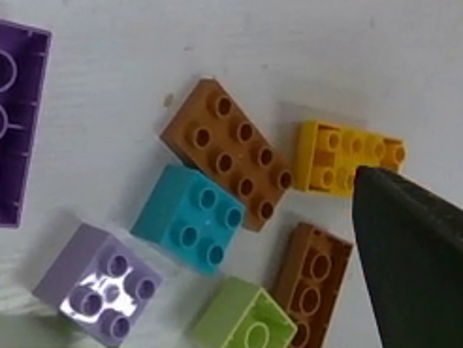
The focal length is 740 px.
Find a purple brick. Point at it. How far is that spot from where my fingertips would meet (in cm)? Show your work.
Where the fingertips would meet: pixel (128, 183), depth ≈ 14.9 cm
Purple brick: pixel (100, 284), depth ≈ 25.6 cm
Forward = object depth - fingertip depth = 25.6 - 14.9 = 10.7 cm
Right of the fingertips ≈ -1.4 cm
Down from the fingertips ≈ 4.7 cm
Total distance = √(forward² + right² + down²) = √(10.7² + (-1.4)² + 4.7²) = 11.8 cm
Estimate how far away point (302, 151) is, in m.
0.33
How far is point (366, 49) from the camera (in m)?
0.36
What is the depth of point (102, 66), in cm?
27.4
